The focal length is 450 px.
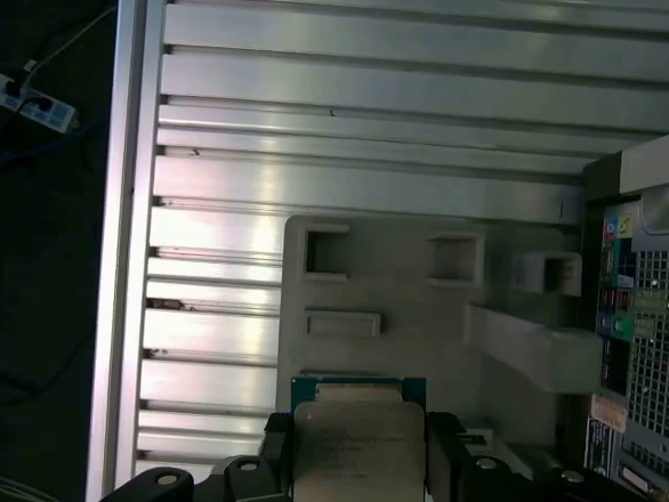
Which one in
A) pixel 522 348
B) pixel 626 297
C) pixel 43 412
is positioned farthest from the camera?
pixel 43 412

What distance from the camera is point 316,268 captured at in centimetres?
34.5

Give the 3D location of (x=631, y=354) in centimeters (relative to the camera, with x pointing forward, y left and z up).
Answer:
(29.7, -19.7, -6.8)

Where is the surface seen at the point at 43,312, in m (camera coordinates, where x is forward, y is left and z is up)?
(1.157, 0.757, -0.159)

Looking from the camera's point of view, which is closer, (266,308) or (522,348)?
(522,348)

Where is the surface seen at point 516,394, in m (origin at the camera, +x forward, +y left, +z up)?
(0.347, -0.141, -0.111)

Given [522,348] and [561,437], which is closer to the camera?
[522,348]

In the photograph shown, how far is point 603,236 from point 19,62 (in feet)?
4.603

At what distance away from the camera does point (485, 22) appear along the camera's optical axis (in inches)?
14.11

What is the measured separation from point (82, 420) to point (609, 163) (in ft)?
4.270

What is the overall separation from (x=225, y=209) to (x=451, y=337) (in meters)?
0.200

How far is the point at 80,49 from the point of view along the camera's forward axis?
1172 millimetres

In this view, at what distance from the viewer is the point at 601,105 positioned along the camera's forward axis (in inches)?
14.11

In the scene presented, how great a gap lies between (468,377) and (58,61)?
1.307 metres

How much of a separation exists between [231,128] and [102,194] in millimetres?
964

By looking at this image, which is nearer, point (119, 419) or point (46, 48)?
point (119, 419)

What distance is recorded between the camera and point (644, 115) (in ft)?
1.177

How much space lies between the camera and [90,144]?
1165 mm

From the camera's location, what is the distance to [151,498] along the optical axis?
0.092 meters

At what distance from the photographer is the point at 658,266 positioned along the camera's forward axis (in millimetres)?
284

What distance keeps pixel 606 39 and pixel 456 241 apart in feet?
0.685

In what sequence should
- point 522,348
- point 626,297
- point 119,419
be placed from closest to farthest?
point 522,348, point 626,297, point 119,419

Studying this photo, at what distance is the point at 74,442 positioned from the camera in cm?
116.1
